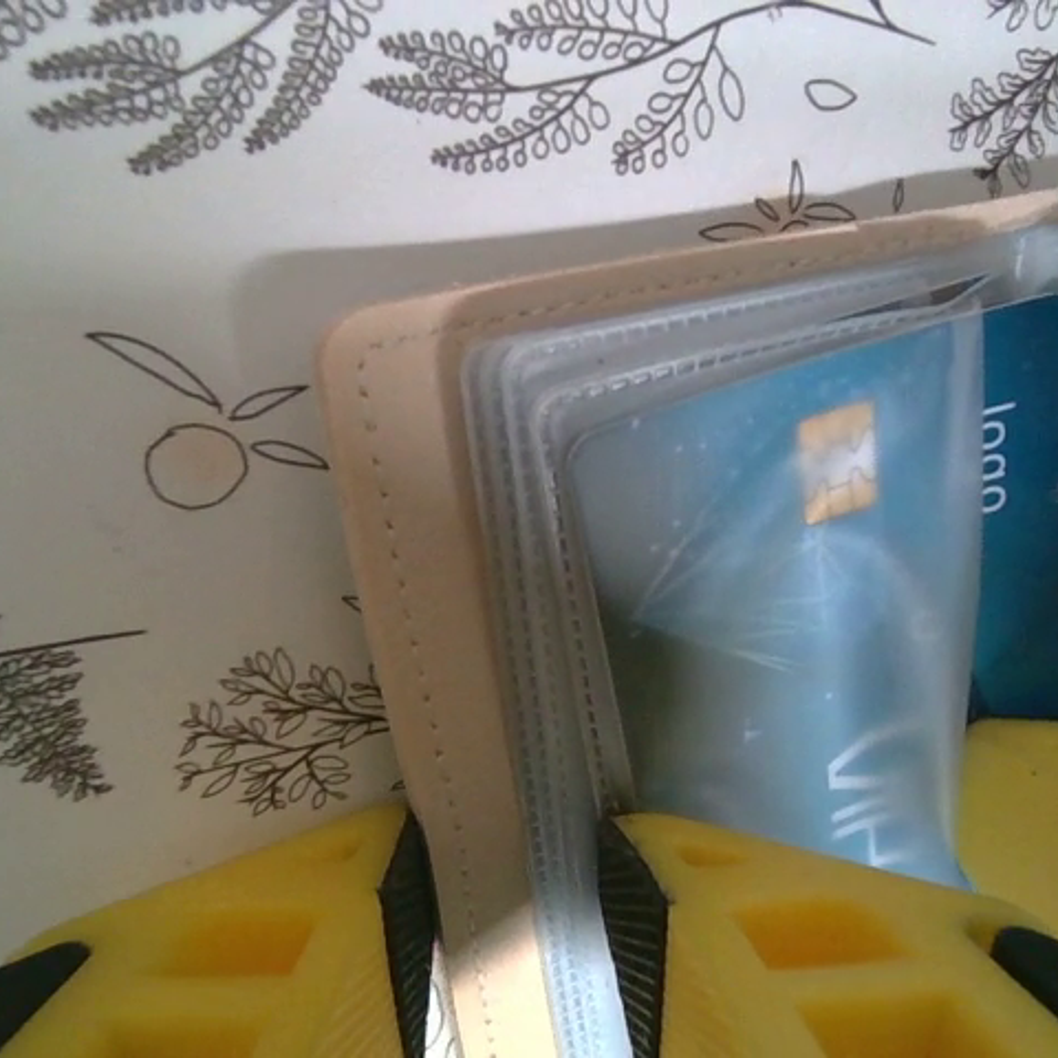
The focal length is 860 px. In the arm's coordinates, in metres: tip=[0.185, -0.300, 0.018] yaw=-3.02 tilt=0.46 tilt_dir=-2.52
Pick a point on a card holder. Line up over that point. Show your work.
Card holder: at (486, 406)
Spot straight below the gripper: (542, 844)
Offset right in the image ≈ -0.006 m
Offset up in the image ≈ 0.048 m
Image right, in the arm's axes = (cos(yaw), sin(yaw)) = (cos(-3.02), sin(-3.02)) = (-0.993, -0.121)
Image up, in the arm's axes = (-sin(yaw), cos(yaw)) = (0.121, -0.993)
Move = offset right × image right + offset up × image up = -0.006 × (-0.993, -0.121) + 0.048 × (0.121, -0.993) = (0.012, -0.047) m
New position = tip + move = (0.185, -0.300) + (0.012, -0.047) = (0.197, -0.347) m
Length of the move = √(0.012² + (-0.047)²) = 0.049 m
Lined up before the move (within 0.02 m)? 0.049 ≥ 0.02, so no
